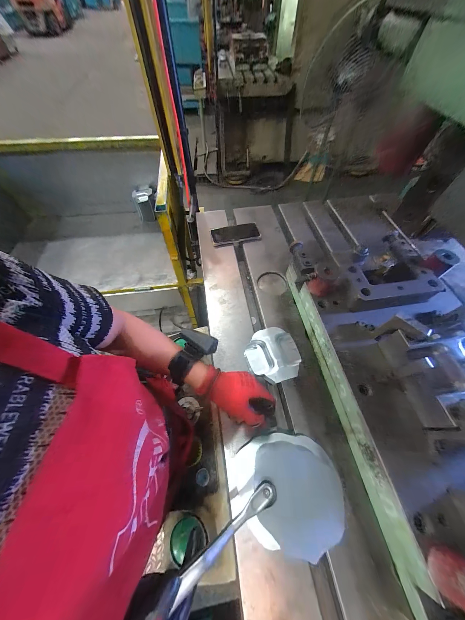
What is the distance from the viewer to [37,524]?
0.134m

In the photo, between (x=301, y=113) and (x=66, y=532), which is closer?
(x=66, y=532)

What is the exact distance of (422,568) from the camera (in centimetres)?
26.7

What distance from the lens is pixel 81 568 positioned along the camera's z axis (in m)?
0.145

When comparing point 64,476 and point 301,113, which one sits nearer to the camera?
point 64,476

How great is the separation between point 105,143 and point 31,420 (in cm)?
136.9

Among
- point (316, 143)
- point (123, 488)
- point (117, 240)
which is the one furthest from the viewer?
point (316, 143)

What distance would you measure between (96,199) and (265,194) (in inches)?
76.26

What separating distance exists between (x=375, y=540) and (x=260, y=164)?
2832 mm

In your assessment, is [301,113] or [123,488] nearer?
[123,488]

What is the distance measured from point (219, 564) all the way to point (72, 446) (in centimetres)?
42.2

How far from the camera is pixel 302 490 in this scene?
0.298 meters

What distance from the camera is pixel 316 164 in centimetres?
210.5

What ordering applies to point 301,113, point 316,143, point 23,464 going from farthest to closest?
point 316,143 > point 301,113 > point 23,464

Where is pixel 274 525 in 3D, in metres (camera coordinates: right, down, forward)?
(0.056, 0.288, 0.275)

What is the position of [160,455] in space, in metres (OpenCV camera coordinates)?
(-0.080, 0.163, 0.231)

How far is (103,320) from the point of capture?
0.302 meters

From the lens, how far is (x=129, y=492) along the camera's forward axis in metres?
0.181

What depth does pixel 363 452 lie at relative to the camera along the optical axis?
356mm

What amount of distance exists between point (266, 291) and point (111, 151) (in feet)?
3.789

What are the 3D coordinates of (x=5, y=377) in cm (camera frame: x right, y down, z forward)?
(-16.0, 4.7, 14.5)

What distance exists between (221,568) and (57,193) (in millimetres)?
1701

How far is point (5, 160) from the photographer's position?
1060 mm
